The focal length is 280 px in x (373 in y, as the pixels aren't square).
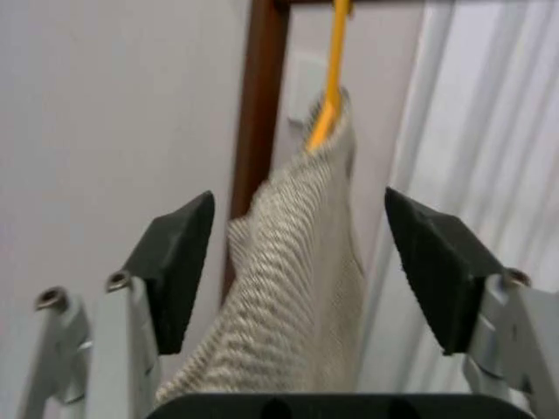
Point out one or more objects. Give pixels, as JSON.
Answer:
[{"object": "yellow hanger", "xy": [330, 83]}]

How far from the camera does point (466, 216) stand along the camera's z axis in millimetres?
488

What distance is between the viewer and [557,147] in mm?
387
